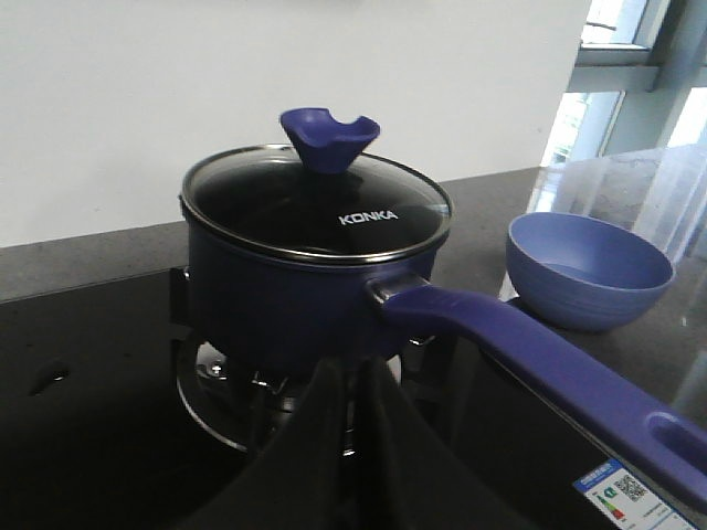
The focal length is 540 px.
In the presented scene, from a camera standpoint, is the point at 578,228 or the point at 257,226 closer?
the point at 257,226

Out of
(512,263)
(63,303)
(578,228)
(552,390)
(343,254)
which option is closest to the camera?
(552,390)

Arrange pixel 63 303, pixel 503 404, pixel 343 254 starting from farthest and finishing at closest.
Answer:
pixel 63 303
pixel 503 404
pixel 343 254

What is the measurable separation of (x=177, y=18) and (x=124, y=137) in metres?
0.12

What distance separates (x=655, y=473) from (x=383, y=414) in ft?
0.38

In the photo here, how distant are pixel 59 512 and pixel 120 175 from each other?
13.09 inches

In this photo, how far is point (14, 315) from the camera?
0.43 m

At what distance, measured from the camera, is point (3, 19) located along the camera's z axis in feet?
1.41

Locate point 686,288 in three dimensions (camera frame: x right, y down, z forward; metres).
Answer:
(0.365, 0.050, 0.605)

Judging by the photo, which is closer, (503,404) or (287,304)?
(287,304)

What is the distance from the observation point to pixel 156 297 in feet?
1.53

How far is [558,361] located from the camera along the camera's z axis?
188 mm

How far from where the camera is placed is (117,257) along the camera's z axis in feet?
1.67

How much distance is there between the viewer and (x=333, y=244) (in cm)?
28.2

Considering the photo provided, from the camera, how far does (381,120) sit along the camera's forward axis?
0.68m

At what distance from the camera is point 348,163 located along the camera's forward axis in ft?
1.07

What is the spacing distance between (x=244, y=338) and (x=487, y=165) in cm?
61.8

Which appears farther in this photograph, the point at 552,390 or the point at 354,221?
the point at 354,221

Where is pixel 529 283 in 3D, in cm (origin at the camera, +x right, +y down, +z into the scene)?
(15.6, 3.6, 48.5)

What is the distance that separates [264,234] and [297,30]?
0.36 metres

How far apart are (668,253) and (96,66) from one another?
666 mm

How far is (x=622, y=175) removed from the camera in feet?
2.99

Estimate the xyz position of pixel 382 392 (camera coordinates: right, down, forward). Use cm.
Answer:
(0.5, 2.5, 9.1)
